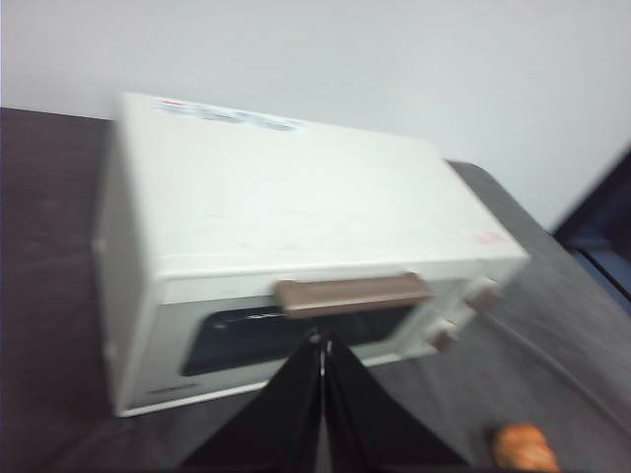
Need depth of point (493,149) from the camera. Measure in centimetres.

115.7 centimetres, roughly.

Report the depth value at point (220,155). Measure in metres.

It's 0.366 metres away.

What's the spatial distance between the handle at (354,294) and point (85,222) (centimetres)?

Best guess: 37.4 centimetres.

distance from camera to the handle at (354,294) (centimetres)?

That's 32.7 centimetres.

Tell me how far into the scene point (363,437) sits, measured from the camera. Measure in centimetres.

Maybe 7.2 centimetres.

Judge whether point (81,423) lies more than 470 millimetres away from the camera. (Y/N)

N.

